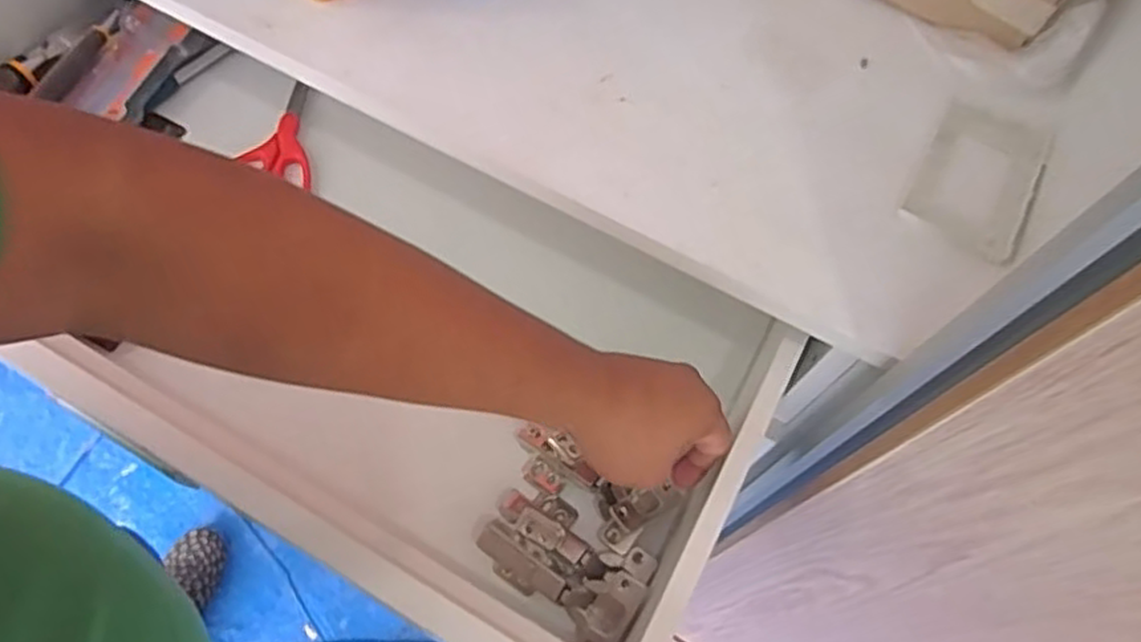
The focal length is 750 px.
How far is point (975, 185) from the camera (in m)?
0.485
